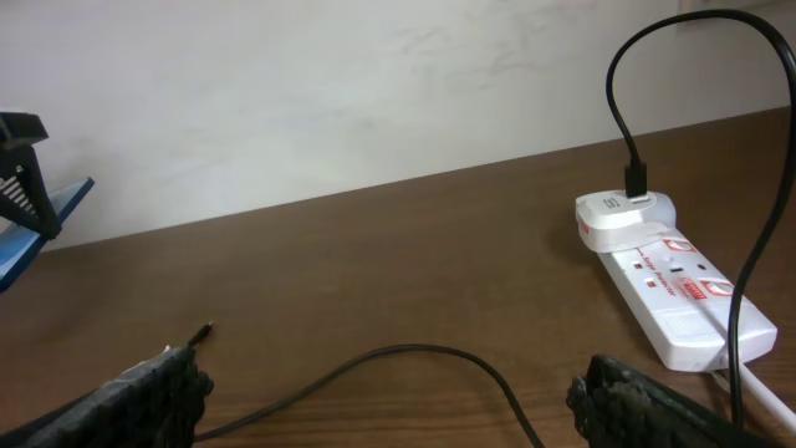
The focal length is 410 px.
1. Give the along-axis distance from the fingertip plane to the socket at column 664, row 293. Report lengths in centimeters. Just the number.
16.7
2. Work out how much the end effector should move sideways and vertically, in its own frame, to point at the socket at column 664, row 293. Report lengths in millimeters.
191 to the right / 92 down
